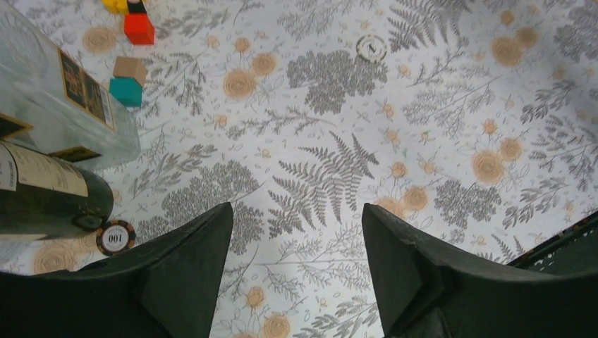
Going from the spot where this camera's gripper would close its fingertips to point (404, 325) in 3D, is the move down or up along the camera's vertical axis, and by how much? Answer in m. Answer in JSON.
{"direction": "down", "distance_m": 0.029}

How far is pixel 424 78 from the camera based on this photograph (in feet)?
1.298

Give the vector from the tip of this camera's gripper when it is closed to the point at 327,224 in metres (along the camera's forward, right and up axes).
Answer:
(0.197, 0.033, -0.041)

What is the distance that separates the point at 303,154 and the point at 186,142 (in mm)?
138

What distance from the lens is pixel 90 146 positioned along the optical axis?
0.902 feet

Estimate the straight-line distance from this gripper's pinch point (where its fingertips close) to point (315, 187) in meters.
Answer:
0.206

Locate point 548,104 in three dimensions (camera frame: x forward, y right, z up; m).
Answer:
(0.402, 0.333, 0.091)

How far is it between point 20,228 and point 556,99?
599 mm

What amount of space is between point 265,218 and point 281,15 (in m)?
0.267

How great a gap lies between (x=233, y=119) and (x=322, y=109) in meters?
0.110

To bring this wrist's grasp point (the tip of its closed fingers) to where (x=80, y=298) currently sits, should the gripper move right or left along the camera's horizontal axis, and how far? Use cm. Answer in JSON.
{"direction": "left", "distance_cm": 3.2}

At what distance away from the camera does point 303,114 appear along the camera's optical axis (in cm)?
37.2

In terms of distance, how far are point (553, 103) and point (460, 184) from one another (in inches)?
7.20

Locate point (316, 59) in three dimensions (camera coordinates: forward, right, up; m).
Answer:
(0.389, 0.021, 0.145)

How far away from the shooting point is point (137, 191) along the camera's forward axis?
0.338 metres

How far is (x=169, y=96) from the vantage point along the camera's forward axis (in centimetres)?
36.4

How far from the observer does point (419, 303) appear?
8.1 cm

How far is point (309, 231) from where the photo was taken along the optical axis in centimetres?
34.3

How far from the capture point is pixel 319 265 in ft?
1.103

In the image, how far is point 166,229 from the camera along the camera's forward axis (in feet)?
1.089

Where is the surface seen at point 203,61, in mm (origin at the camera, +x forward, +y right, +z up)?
(376, -121, 138)

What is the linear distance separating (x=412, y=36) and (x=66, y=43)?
0.442 m

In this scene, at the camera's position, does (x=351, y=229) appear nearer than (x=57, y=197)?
No

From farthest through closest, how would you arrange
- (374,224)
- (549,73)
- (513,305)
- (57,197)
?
(549,73) → (57,197) → (374,224) → (513,305)

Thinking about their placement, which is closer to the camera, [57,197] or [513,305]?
[513,305]

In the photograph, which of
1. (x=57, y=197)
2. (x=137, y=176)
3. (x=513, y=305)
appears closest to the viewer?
(x=513, y=305)

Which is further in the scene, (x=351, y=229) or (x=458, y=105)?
(x=458, y=105)
